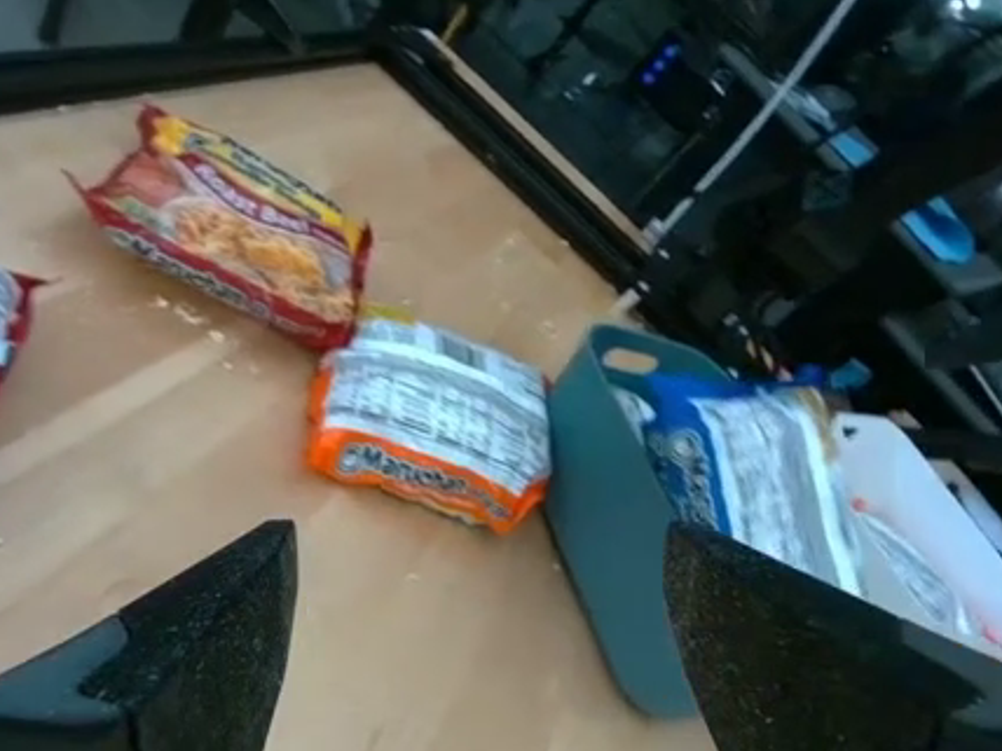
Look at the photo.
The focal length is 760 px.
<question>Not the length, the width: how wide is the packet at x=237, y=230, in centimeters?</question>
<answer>Looks like 12.7 cm.</answer>
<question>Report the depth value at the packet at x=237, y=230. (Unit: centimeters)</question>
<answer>I'd say 35.9 cm.</answer>
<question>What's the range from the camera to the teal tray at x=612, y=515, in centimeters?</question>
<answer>Close to 37.5 cm.</answer>
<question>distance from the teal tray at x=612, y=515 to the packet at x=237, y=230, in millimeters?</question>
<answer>Just about 228 mm.</answer>
